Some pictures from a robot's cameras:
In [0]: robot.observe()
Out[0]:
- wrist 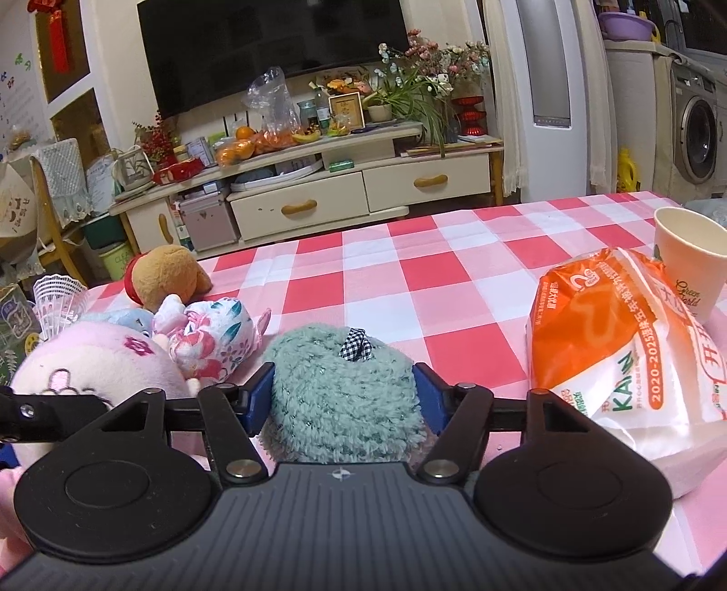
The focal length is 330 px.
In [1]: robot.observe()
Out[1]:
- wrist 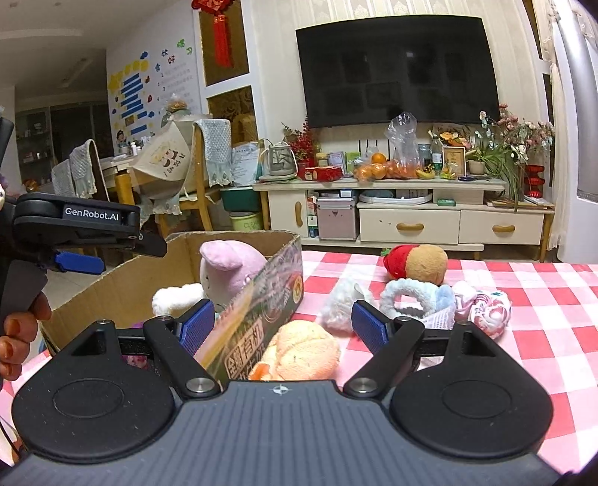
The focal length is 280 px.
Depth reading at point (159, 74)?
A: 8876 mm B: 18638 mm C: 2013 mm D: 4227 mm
C

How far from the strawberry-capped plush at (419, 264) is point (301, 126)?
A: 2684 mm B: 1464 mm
B

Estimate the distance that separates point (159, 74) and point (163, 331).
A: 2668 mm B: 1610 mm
A

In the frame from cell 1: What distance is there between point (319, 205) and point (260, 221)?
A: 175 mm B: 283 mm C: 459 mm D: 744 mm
C

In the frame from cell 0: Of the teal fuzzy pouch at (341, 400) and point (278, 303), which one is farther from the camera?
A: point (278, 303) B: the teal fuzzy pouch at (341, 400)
A

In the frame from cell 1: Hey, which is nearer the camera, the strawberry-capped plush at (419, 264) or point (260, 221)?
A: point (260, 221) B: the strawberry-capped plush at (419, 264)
B

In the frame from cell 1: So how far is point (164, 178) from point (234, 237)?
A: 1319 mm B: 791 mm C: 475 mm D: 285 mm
A

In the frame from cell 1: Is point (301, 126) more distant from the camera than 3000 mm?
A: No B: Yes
A

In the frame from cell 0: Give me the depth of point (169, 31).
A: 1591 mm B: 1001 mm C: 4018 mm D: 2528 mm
B

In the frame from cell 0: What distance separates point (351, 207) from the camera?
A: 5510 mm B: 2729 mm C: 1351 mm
C

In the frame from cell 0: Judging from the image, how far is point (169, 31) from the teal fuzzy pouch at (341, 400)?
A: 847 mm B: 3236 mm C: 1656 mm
C

